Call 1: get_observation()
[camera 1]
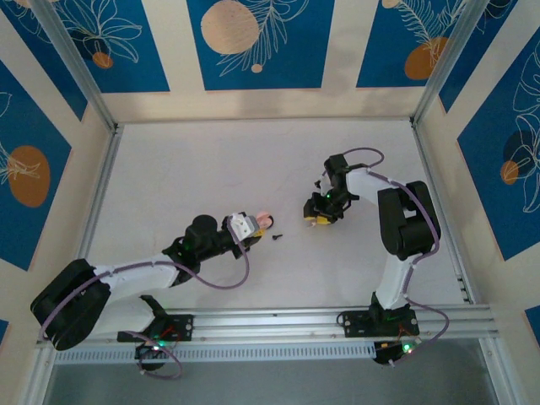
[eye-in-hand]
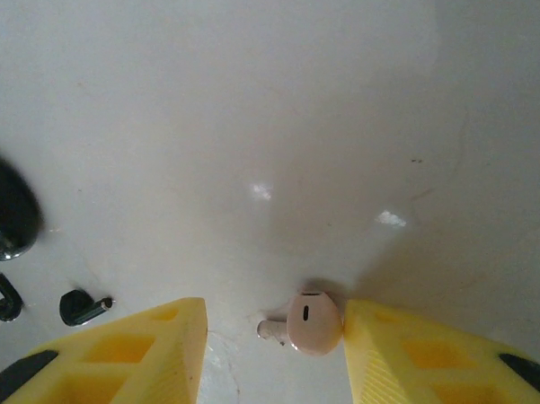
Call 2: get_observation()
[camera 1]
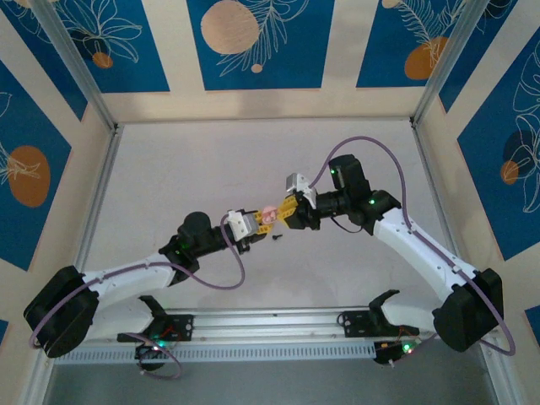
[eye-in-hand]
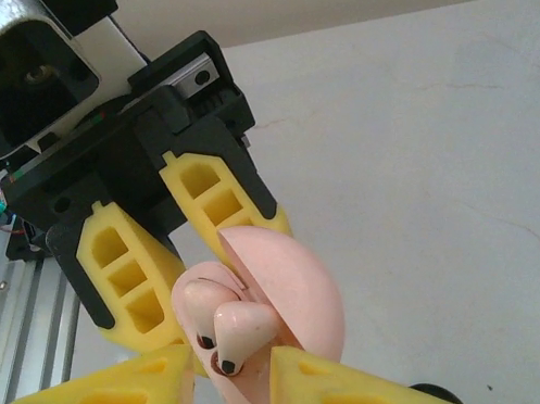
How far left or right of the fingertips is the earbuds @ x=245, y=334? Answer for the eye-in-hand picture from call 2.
right: 0.3 centimeters
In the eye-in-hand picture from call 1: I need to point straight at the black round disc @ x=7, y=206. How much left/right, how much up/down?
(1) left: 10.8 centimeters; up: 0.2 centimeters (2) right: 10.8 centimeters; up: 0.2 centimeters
1
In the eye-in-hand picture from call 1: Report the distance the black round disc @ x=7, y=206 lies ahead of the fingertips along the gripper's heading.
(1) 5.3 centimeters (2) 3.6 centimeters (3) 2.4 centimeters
1
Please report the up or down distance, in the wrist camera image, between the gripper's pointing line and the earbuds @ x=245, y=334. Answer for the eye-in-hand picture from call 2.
up: 0.3 centimeters
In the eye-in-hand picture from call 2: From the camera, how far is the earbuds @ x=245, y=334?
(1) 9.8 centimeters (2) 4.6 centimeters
1
